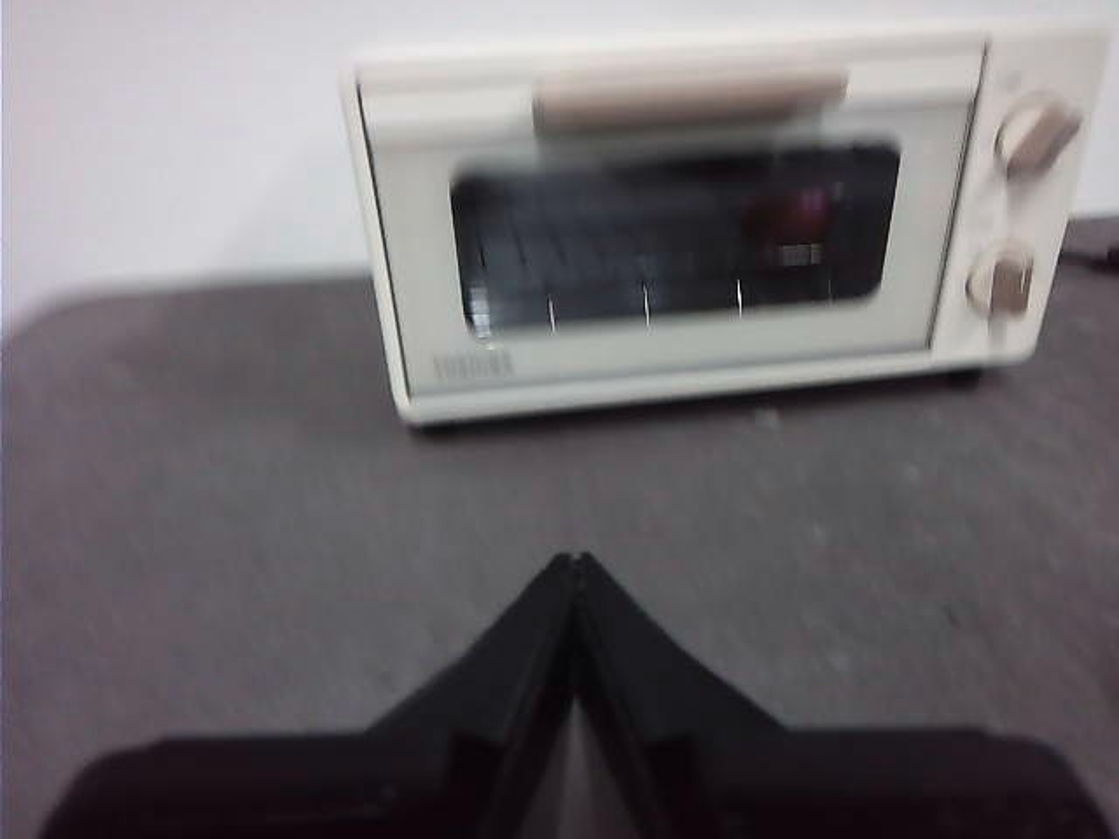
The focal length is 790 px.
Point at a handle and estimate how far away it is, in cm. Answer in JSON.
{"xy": [569, 105], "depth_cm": 34.2}
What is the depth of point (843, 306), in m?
0.429
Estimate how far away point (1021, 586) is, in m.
0.333
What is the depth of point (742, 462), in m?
0.424
